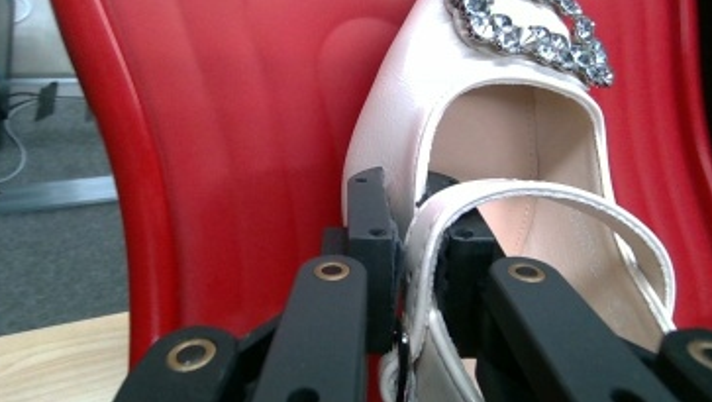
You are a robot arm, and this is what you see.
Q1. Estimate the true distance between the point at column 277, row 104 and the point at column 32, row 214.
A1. It's about 51.9in.

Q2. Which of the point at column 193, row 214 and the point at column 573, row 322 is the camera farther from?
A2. My answer is the point at column 193, row 214.

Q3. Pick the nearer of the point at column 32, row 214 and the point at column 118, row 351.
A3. The point at column 118, row 351, it seems.

